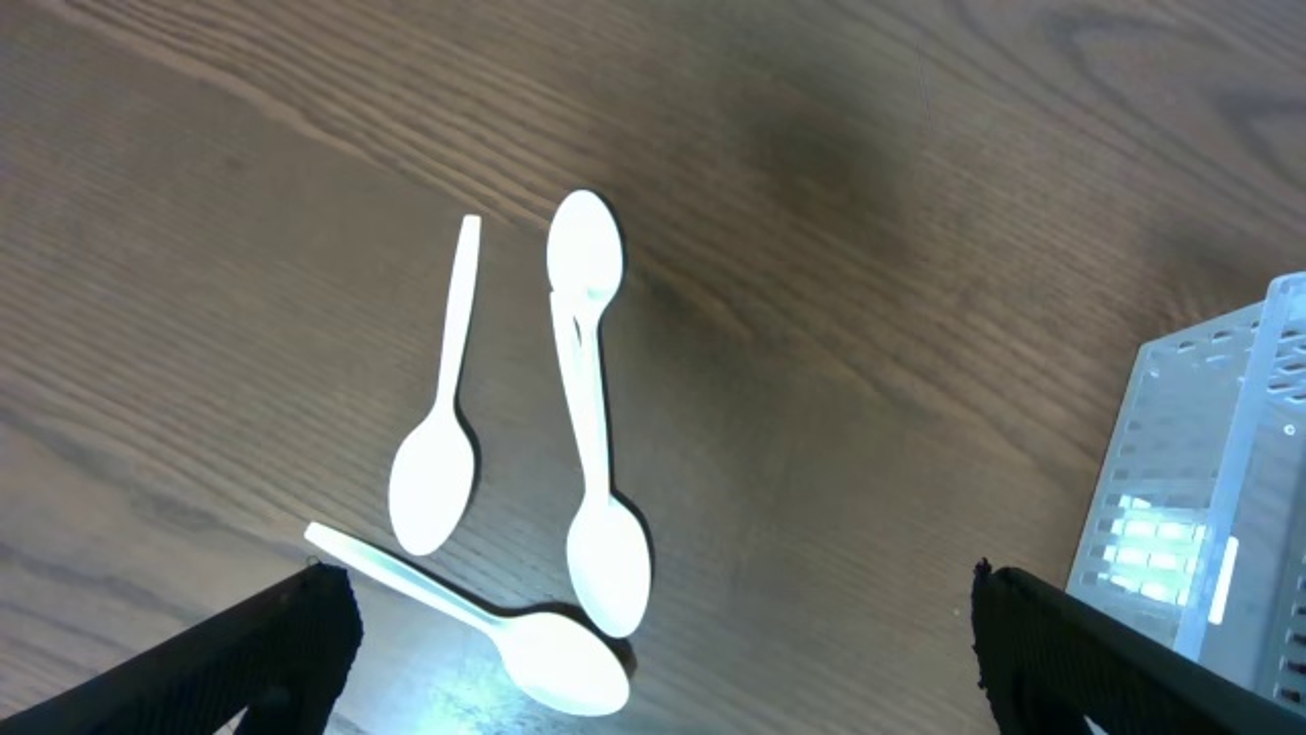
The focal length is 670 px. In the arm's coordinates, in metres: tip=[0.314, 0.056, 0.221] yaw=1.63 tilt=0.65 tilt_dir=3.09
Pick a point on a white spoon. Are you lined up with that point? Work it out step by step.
White spoon: pixel (560, 662)
Going straight down, the gripper lands at: (615, 525)
Offset right in the image ≈ -0.024 m
Offset up in the image ≈ -0.063 m
Image right, in the arm's axes = (cos(yaw), sin(yaw)) = (cos(1.63), sin(1.63)) = (-0.059, 0.998)
Image up, in the arm's axes = (-sin(yaw), cos(yaw)) = (-0.998, -0.059)
Move = offset right · image right + offset up · image up = -0.024 · (-0.059, 0.998) + (-0.063) · (-0.998, -0.059) = (0.064, -0.020) m
New position = tip + move = (0.314, 0.056) + (0.064, -0.020) = (0.378, 0.036) m
Length of the move = √(0.064² + (-0.020)²) = 0.067 m
Lined up (within 0.02 m)? 0.067 ≥ 0.02, so no
